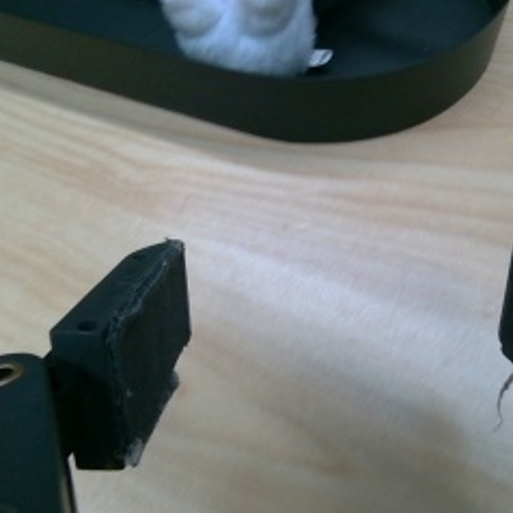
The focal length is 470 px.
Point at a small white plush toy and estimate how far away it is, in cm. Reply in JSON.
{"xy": [246, 33], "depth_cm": 16.0}
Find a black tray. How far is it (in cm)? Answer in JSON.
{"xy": [410, 44], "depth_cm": 20.1}
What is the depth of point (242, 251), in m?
0.153
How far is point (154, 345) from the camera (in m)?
0.080
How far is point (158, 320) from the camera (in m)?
0.083
